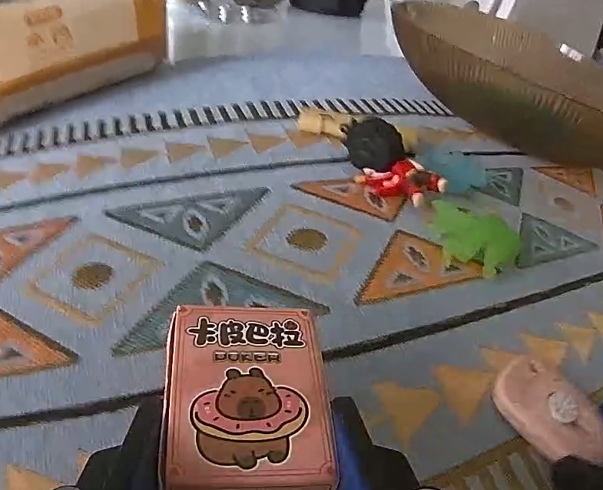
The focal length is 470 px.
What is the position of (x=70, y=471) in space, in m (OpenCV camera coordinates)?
(-0.071, 0.070, 0.123)

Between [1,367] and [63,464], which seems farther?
[1,367]

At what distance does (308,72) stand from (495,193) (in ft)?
0.67

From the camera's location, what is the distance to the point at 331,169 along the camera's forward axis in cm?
27.7

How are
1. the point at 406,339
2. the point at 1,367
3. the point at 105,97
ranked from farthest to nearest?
1. the point at 105,97
2. the point at 406,339
3. the point at 1,367

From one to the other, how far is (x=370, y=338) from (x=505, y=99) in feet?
0.65

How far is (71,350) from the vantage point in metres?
0.16

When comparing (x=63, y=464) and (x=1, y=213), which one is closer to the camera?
(x=63, y=464)

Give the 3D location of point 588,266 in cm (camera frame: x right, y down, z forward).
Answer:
(17.5, 0.9, 24.8)

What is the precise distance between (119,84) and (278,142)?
15.4cm

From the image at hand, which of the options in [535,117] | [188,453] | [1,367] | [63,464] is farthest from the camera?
[535,117]

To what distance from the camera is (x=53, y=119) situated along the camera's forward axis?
292 millimetres

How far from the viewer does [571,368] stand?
0.611 feet

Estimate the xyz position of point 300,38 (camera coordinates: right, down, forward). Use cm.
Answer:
(0.4, -22.9, 49.1)

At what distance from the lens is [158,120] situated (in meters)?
0.30

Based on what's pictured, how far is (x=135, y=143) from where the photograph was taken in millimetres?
274

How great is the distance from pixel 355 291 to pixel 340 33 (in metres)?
0.44

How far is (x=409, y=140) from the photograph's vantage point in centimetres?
30.3

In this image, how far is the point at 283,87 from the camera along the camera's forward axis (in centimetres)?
36.8

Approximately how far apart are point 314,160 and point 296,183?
0.096 feet

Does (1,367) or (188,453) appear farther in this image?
(1,367)

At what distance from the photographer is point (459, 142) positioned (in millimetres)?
339

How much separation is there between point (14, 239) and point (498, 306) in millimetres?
234
